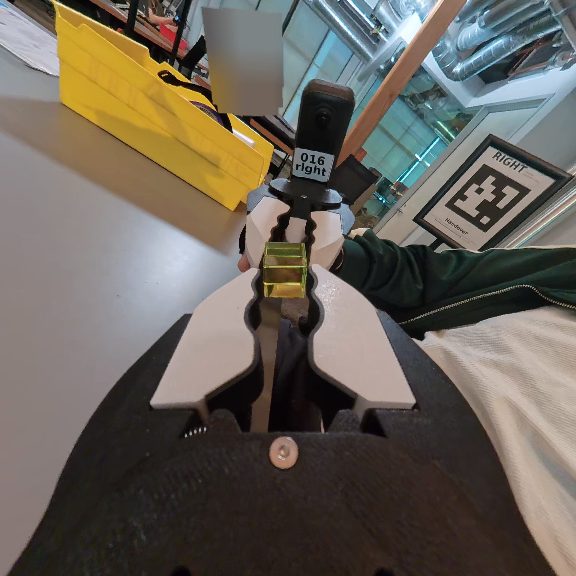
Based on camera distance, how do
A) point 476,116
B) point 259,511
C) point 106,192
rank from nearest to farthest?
point 259,511 < point 106,192 < point 476,116

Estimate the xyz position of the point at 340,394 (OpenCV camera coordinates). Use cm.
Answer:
(1.4, 2.9, 6.6)

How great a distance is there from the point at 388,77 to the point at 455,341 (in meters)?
2.952

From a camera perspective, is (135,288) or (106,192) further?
(106,192)

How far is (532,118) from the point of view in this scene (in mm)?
2275

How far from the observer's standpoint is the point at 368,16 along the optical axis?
12.815 feet

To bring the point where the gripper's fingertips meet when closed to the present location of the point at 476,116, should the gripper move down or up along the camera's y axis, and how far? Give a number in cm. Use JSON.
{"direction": "up", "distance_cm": 219.5}

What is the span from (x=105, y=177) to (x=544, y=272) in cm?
55.5

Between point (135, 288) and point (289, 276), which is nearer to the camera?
point (289, 276)

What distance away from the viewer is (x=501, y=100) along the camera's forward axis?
2794 mm

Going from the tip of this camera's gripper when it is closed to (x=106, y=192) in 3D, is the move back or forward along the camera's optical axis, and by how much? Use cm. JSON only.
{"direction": "forward", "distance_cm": 11.0}

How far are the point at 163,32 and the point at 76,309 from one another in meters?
4.490

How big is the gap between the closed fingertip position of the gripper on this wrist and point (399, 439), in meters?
0.103

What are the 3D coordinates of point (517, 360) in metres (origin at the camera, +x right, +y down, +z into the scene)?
(0.237, 0.075, 0.250)

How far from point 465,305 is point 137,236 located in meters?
0.426

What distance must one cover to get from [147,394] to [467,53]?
4.700 metres

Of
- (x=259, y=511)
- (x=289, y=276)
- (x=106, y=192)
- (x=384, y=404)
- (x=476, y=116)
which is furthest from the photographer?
(x=476, y=116)

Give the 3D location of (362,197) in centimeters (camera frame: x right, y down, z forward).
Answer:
(122.2, -148.4, 397.7)

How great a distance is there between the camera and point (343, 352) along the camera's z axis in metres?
0.077

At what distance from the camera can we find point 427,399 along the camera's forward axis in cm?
6.4

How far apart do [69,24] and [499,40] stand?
394.7 centimetres

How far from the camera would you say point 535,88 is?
2.458 meters

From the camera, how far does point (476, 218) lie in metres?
0.775

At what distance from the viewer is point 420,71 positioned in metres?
3.986

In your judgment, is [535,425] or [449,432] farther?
[535,425]

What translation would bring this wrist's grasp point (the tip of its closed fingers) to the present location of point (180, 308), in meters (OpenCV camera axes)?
(-0.089, 0.027, 0.059)

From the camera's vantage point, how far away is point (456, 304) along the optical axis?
1.174 ft
